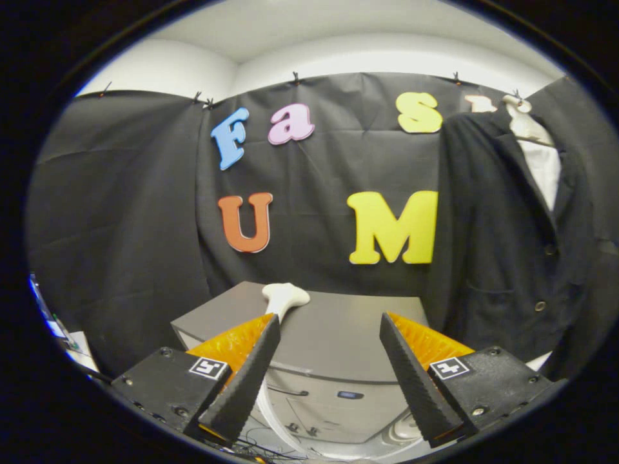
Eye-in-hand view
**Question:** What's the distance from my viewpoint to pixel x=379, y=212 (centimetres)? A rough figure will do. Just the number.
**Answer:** 76

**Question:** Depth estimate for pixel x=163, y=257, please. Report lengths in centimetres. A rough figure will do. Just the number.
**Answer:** 81

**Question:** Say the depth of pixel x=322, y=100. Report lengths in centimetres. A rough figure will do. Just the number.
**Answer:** 77

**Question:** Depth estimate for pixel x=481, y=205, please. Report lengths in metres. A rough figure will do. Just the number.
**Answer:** 0.25

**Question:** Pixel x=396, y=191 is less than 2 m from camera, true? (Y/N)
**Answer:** Y.

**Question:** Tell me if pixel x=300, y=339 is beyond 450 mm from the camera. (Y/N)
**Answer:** N.

